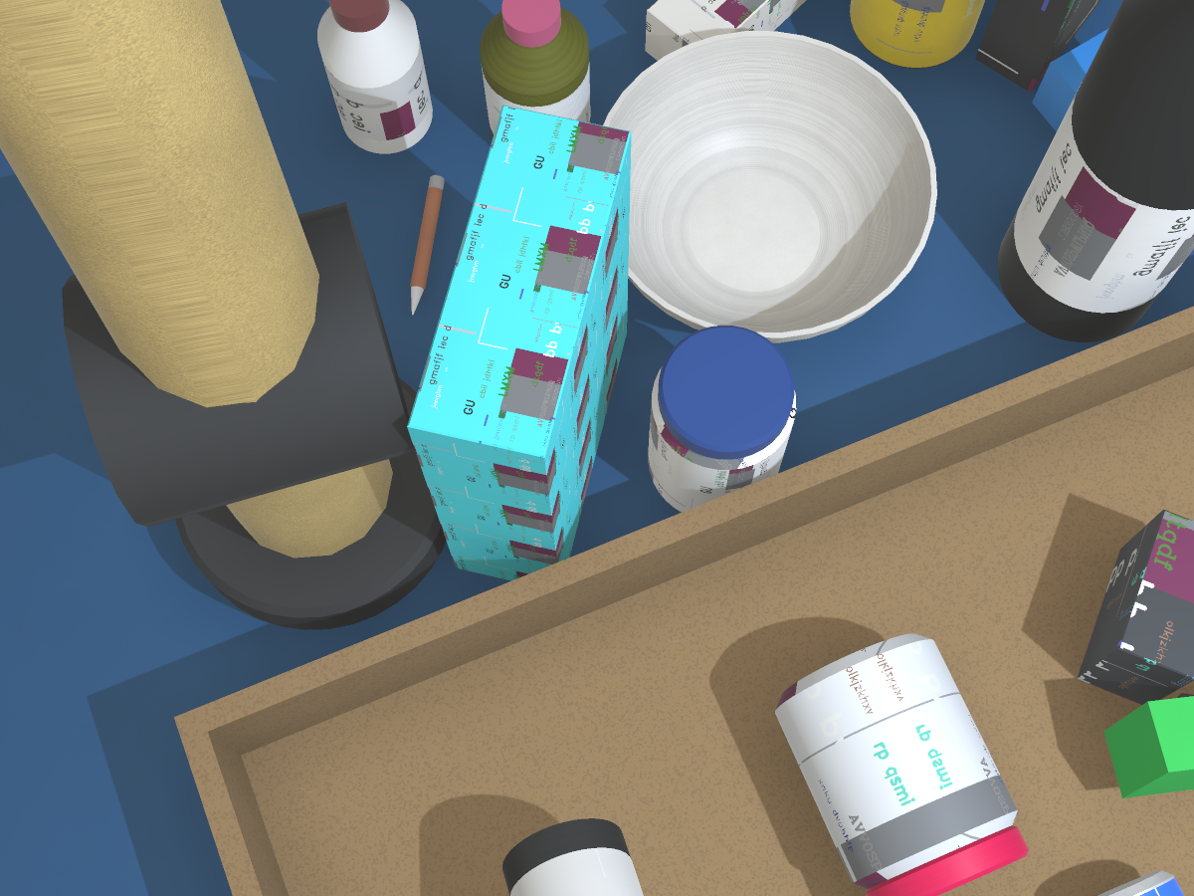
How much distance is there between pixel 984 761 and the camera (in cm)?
74.8

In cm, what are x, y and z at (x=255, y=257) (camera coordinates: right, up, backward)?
(-12.1, 6.8, -57.7)

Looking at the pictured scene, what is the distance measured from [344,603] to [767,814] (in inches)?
9.27

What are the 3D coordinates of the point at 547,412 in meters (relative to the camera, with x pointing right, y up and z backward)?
(-0.020, 0.014, -0.651)

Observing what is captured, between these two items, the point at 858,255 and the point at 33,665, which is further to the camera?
the point at 858,255

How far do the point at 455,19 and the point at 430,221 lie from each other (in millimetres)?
138

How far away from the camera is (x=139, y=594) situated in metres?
0.851

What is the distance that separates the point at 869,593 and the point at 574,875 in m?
0.230

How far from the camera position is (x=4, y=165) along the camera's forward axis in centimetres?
93.6

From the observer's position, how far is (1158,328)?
815mm

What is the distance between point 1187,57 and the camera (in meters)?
0.665

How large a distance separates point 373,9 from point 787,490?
32.3 cm

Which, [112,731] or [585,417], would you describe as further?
[112,731]

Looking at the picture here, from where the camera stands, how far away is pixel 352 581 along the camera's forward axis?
0.817m

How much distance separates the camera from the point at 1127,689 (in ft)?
2.660

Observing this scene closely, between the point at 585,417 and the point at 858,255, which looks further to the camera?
the point at 858,255

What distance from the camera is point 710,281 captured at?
35.56 inches

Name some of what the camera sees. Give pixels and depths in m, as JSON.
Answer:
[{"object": "box", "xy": [527, 343], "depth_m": 0.661}, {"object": "jar", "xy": [900, 771], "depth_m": 0.733}]
